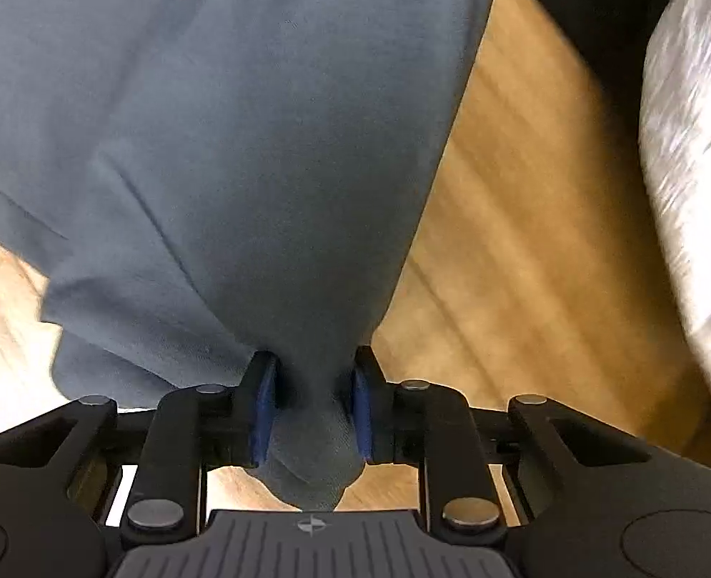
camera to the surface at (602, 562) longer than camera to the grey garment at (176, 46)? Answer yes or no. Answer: No.
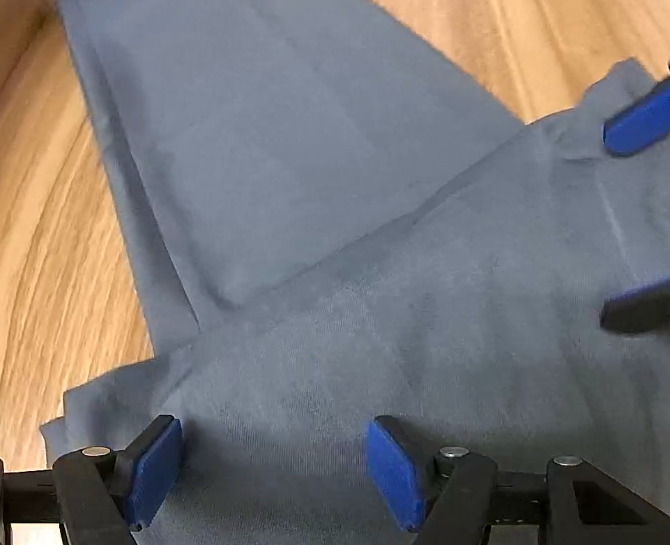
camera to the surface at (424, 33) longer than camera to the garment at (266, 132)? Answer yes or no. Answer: Yes.
